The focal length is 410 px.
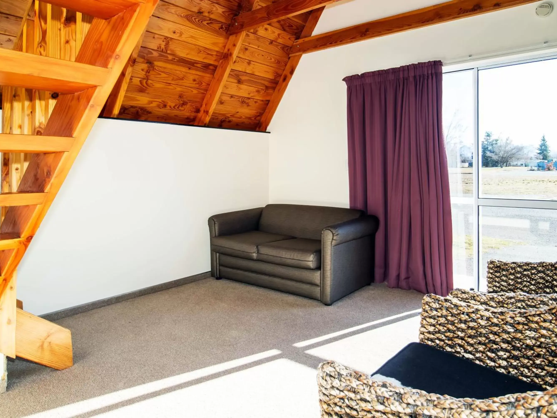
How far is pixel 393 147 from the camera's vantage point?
397 centimetres

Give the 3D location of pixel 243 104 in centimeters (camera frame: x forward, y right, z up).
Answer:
(483, -41, 124)

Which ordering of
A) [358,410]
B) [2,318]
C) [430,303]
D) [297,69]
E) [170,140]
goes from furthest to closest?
[297,69] > [170,140] > [2,318] > [430,303] > [358,410]

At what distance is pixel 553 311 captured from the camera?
137cm

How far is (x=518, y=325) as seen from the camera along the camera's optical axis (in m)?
1.46

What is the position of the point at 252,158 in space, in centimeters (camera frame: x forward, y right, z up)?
(506, -32, 63)

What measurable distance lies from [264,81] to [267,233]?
5.86 feet

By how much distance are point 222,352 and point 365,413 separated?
178 centimetres

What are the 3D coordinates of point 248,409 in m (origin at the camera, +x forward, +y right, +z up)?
(2.07, -0.15, -1.02)

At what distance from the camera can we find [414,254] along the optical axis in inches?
151

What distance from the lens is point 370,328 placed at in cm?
305

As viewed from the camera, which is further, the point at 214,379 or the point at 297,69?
the point at 297,69

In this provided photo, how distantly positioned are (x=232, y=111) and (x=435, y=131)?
7.59 feet

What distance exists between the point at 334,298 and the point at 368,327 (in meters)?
0.56

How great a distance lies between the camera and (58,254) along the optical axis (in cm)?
336

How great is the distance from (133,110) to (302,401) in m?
3.10

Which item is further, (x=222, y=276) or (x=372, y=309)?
(x=222, y=276)

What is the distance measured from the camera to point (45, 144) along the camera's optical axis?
1574mm

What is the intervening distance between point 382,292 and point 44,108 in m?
3.15

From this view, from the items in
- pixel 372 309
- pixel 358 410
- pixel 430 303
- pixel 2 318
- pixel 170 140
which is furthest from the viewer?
pixel 170 140

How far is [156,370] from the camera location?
2476mm

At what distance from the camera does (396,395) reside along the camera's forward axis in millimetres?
1038
